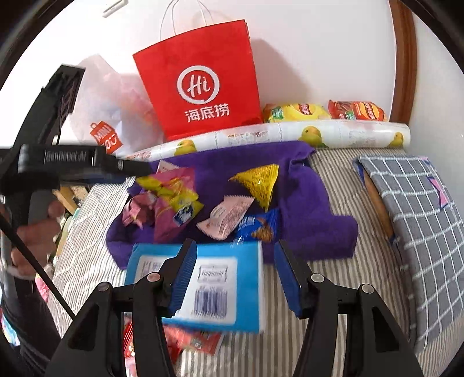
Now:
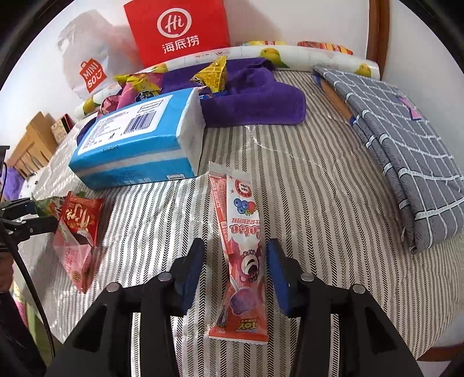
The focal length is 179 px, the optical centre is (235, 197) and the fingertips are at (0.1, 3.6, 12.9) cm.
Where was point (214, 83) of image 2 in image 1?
[263, 197]
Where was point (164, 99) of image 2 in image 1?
[229, 265]
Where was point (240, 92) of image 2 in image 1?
[288, 207]
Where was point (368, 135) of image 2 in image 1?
[403, 260]
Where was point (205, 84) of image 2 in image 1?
[251, 195]
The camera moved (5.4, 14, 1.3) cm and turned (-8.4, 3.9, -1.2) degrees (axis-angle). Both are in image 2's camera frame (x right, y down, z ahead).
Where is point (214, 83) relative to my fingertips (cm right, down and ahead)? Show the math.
Match in image 1: (263, 197)
Lens distortion: too large to triangulate
Depth ≈ 23.6 cm
Right of the camera ≈ -3.3 cm
Down from the camera ≈ -17.7 cm
Offset = (right, down, depth) - fingertips = (-3.3, -17.7, 23.6) - (0.1, 3.6, 12.9) = (-3.4, -21.3, 10.7) cm
Between the fingers? no
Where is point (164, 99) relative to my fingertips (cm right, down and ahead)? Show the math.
Match in image 1: (229, 265)
Lens distortion: too large to triangulate
Depth ≈ 15.3 cm
Right of the camera ≈ -7.3 cm
Down from the camera ≈ -10.1 cm
Offset = (right, down, depth) - fingertips = (-7.3, -10.1, 15.3) - (0.1, 3.6, 12.9) = (-7.4, -13.7, 2.4) cm
Between the fingers? no
